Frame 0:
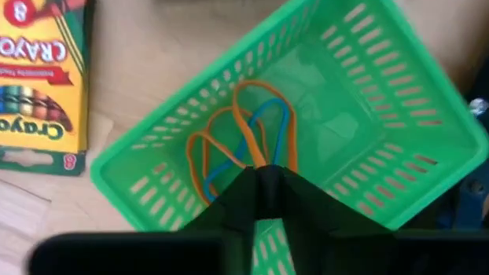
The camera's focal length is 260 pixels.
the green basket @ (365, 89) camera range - 164 millimeters
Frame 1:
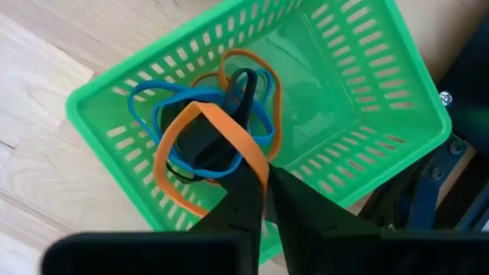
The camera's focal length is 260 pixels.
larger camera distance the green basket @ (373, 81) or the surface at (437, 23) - the surface at (437, 23)
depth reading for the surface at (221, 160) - 132 millimeters
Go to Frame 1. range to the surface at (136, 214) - 173 millimeters
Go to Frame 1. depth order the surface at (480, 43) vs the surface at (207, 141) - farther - the surface at (480, 43)
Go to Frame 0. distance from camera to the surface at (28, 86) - 149 millimeters
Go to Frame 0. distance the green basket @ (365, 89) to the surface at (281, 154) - 69 millimeters
